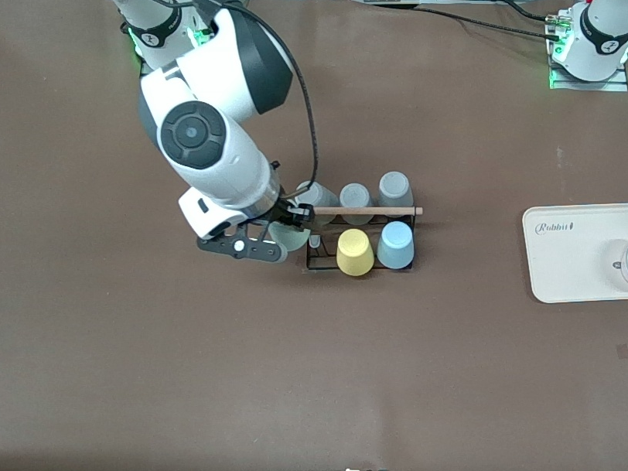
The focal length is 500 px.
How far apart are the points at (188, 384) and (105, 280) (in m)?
0.302
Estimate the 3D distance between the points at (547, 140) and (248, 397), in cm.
89.0
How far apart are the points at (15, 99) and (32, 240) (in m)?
0.393
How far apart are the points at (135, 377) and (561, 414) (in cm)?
86.3
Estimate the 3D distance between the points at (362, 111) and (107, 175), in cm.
62.0
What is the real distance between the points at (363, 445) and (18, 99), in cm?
117.9
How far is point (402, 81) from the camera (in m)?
1.255
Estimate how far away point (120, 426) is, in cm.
99.8
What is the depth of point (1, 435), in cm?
99.3
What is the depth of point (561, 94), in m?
1.242
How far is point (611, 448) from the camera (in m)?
0.986
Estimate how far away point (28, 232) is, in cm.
113.7
